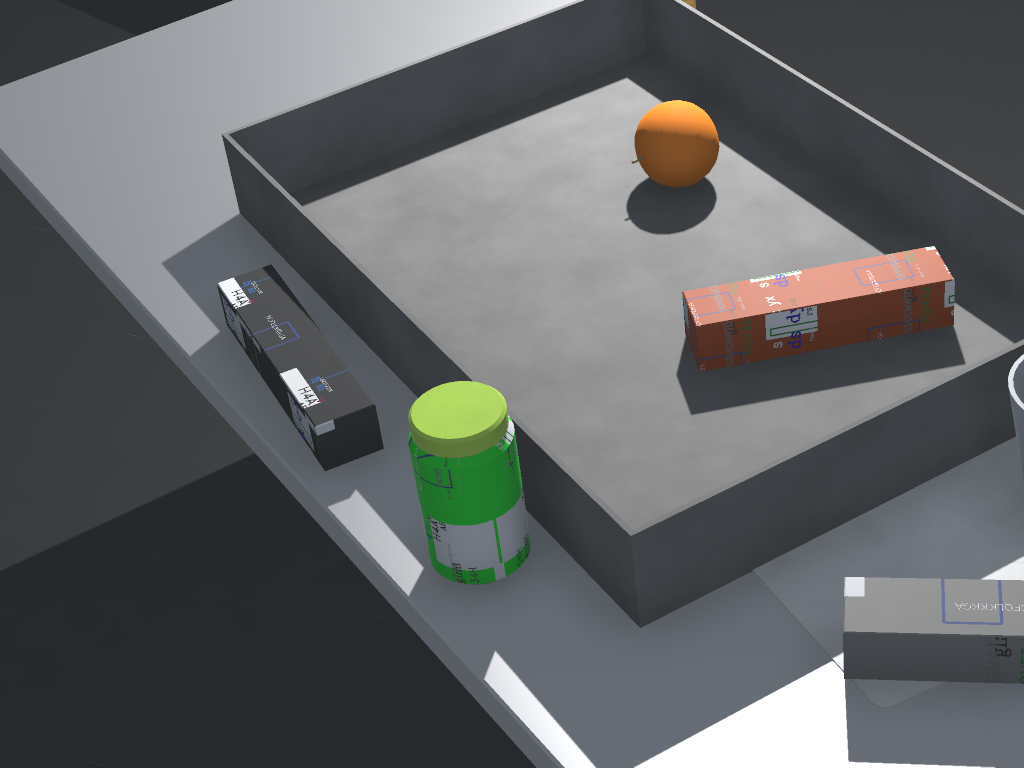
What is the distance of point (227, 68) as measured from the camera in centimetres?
186.7

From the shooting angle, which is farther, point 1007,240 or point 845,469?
point 1007,240

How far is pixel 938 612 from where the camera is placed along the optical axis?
115.9 cm

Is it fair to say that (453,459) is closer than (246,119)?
Yes

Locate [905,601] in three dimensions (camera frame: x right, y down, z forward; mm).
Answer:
(226, 125, 1169)

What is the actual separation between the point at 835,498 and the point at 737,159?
1.472 feet

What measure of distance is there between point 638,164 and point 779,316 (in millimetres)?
291

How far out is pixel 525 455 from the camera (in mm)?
1290

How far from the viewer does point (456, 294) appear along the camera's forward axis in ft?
5.02

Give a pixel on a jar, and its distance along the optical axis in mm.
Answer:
[468,482], 1220 mm

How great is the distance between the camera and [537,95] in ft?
5.76

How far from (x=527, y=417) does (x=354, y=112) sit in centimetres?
38.8

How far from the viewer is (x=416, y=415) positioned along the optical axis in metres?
1.23

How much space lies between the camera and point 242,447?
2.42 metres

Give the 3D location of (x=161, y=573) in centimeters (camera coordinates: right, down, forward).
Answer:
(-39.0, 21.1, 225.9)

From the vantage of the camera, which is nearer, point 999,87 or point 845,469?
point 845,469

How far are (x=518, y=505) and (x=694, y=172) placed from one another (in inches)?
16.82

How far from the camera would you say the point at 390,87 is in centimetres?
167.4
